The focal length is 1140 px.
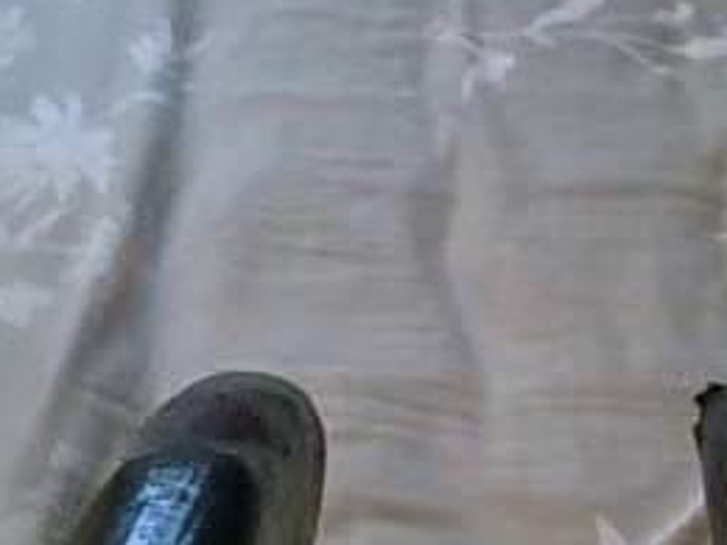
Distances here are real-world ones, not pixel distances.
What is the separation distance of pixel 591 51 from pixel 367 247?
0.214 m

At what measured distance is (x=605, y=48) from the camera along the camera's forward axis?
0.679 m

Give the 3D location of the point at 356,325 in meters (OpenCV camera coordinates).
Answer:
(-0.002, 0.025, 0.518)

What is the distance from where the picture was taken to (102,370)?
501 mm

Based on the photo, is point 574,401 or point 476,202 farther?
point 476,202

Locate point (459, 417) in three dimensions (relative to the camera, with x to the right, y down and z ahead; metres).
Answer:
(0.042, 0.063, 0.476)

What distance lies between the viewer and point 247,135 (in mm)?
622

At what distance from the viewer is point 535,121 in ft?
2.066

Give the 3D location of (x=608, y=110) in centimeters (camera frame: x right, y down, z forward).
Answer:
(13.8, -8.9, 63.4)

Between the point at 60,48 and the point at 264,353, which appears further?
the point at 60,48

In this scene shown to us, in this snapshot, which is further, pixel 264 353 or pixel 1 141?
pixel 1 141

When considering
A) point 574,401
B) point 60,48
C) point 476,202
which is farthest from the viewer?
point 60,48

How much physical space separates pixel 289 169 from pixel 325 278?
8.5 centimetres

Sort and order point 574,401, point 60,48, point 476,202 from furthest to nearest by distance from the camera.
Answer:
1. point 60,48
2. point 476,202
3. point 574,401

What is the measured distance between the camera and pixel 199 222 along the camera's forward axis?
0.572 metres

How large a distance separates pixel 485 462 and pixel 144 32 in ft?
1.208

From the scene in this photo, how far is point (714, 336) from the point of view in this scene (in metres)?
0.505

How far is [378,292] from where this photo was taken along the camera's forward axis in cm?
53.5

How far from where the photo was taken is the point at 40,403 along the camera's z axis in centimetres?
48.8

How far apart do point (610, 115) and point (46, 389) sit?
33.4 cm

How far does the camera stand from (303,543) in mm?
95

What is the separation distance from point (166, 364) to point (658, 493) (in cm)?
21.9

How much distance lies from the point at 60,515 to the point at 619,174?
1.076ft
